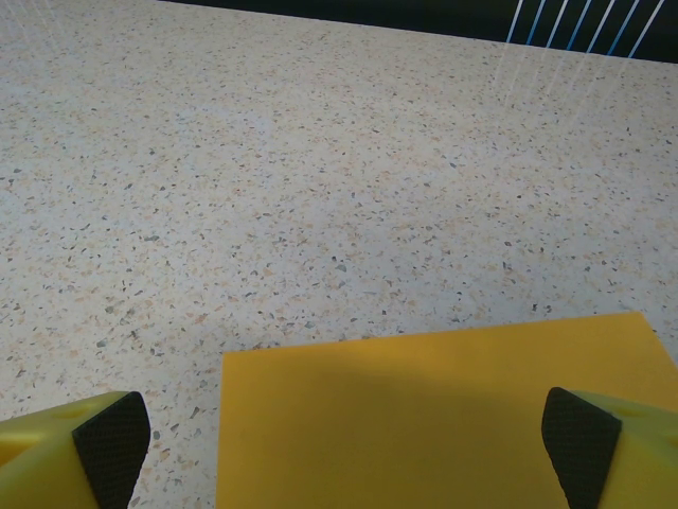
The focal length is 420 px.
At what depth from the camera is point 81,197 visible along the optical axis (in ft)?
0.774

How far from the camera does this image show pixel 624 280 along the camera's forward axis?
0.210m

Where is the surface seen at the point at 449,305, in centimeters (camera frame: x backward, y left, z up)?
(-19.8, -5.2, -2.2)

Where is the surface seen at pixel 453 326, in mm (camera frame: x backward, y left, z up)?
(-191, -52, -31)

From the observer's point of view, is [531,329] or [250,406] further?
[531,329]

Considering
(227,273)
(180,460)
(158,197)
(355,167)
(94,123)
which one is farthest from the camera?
(94,123)

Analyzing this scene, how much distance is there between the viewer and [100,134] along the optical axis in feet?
0.893

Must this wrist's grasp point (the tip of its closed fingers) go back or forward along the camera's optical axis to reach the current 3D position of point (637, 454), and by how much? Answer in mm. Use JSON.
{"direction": "back", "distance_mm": 28}

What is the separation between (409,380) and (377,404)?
17mm

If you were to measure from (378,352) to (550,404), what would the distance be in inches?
3.79

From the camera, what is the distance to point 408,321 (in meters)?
0.192

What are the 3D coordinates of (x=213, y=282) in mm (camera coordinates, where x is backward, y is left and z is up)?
(-202, 62, -12)

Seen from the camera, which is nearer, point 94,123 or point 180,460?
point 180,460

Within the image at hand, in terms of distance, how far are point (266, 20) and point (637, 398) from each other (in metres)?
0.402

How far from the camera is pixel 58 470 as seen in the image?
0.066 meters

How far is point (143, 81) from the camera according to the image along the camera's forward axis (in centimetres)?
31.3

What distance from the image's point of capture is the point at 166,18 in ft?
1.252

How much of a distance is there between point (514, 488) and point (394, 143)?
0.204 metres

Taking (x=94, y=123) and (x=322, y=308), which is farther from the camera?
(x=94, y=123)

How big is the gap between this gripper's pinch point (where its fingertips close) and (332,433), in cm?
7.5

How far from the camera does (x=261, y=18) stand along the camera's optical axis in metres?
0.387

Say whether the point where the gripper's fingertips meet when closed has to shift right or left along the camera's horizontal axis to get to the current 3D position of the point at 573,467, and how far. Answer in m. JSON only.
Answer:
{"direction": "right", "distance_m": 0.046}

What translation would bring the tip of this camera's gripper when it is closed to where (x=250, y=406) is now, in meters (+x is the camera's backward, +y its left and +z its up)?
(-0.073, 0.037, -0.025)

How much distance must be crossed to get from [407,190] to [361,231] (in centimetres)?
4.4

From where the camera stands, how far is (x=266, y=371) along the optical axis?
0.575 ft

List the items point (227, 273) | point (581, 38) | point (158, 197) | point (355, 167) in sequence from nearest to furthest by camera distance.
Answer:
point (227, 273), point (158, 197), point (355, 167), point (581, 38)

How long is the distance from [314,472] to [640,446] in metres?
0.115
